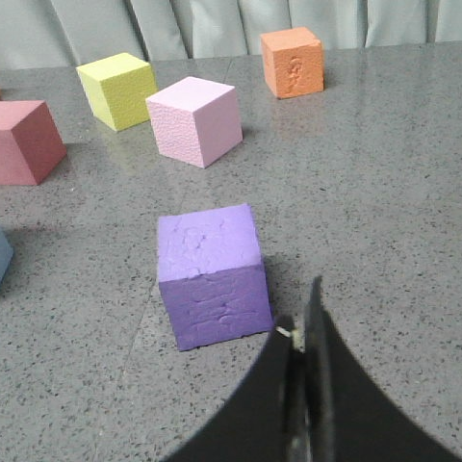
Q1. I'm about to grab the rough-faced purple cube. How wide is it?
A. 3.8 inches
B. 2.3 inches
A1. B

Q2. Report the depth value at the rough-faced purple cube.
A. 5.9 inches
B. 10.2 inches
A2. B

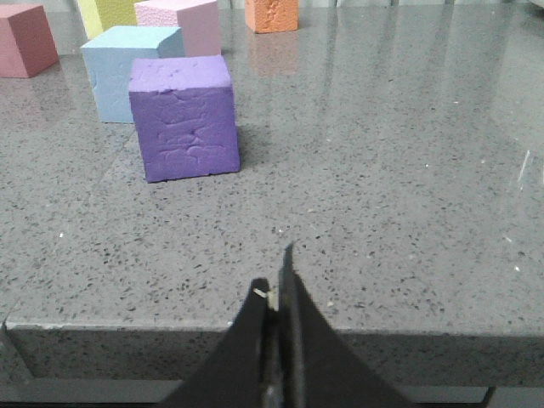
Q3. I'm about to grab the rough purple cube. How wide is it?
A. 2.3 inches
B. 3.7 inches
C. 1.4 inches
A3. A

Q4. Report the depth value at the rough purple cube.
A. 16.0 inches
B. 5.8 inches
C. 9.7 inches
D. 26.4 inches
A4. C

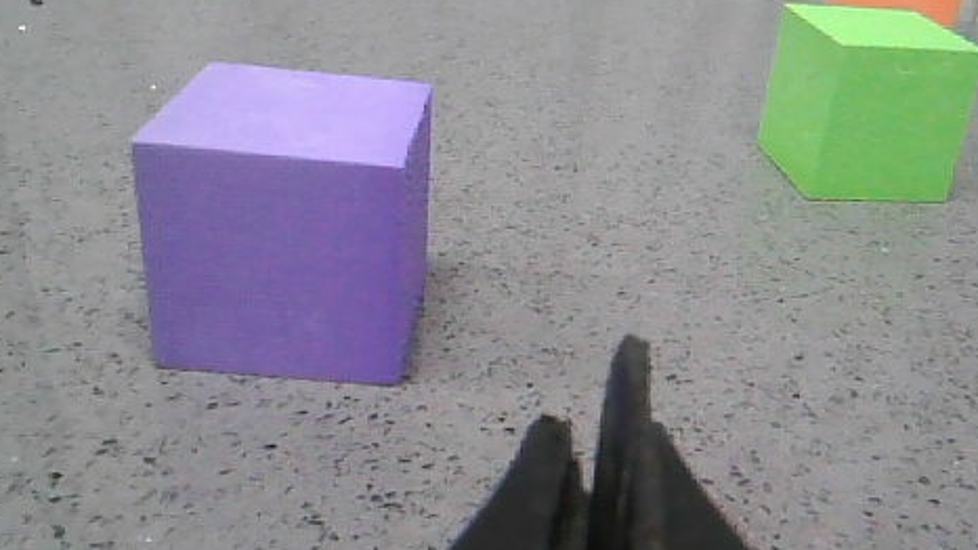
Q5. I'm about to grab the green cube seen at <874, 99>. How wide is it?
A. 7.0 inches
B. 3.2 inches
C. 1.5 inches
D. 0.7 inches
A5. B

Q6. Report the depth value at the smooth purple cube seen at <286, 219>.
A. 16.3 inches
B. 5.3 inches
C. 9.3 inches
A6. C

